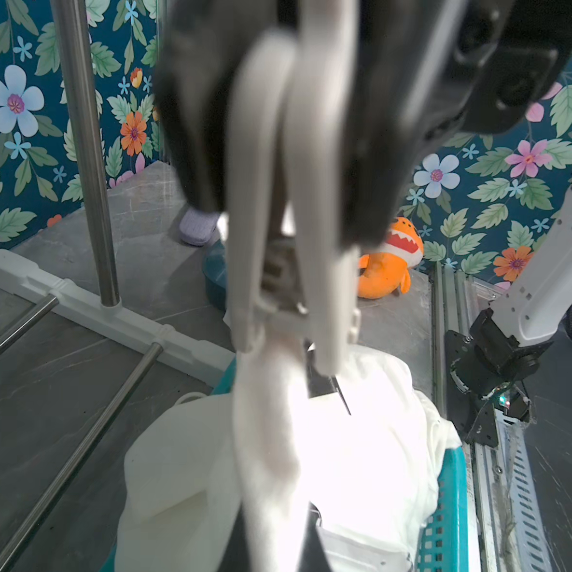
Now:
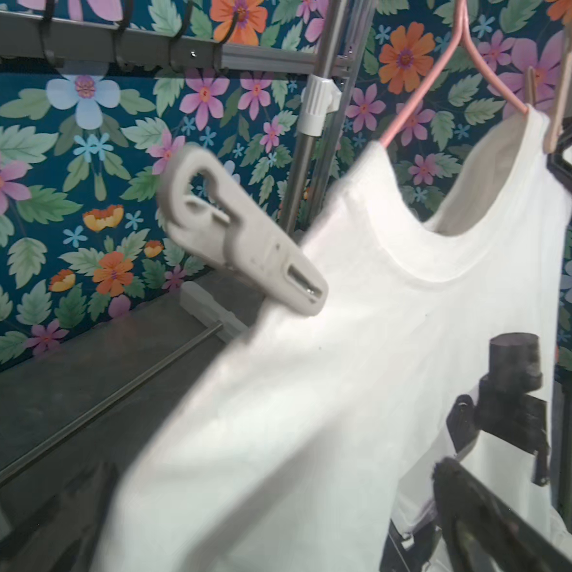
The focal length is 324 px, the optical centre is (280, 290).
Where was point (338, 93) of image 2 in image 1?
out of view
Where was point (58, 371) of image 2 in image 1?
out of view
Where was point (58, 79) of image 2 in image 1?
out of view
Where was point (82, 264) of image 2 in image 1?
out of view
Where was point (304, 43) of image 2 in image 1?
out of view
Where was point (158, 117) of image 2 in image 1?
out of view
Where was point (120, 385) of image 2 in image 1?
out of view
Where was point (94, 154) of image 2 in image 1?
out of view
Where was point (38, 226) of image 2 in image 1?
out of view
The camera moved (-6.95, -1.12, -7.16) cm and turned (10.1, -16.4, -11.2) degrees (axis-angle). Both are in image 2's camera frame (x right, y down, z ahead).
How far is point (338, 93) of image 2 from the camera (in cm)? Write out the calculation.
Match in image 1: out of view, so can't triangulate
Depth ≈ 34.5 cm
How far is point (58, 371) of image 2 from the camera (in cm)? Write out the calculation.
Match in image 1: out of view, so can't triangulate
Depth ≈ 48.9 cm
